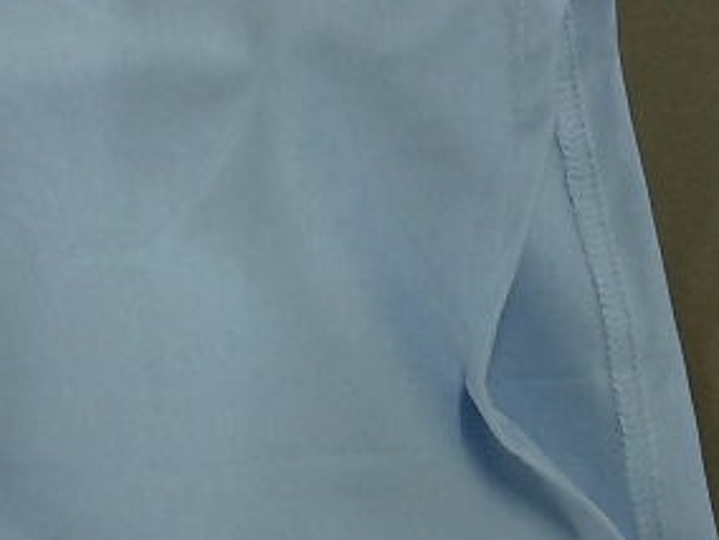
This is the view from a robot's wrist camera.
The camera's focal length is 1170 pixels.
What's the distance to the surface at (x=105, y=95) from the camera position?
Answer:
The surface at (x=105, y=95) sits 32.9 cm from the camera.
Tell me how far it is between the surface at (x=375, y=160) and the surface at (x=168, y=247).
Answer:
Going straight from the surface at (x=375, y=160) to the surface at (x=168, y=247) covers 6.3 cm.
10 cm — is the surface at (x=375, y=160) closer than that to the camera? Write 1 for yes and 0 for no.
Answer:
0
How far away from the viewer does the surface at (x=292, y=285) sit?
Answer:
The z-distance from the camera to the surface at (x=292, y=285) is 31.3 cm.
Where along the depth axis is the surface at (x=168, y=247), counting from the camera?
Answer:
The depth of the surface at (x=168, y=247) is 32.3 cm.
From this vantage point, how far off is the surface at (x=449, y=396)?
Answer:
The camera is separated from the surface at (x=449, y=396) by 30.3 cm.
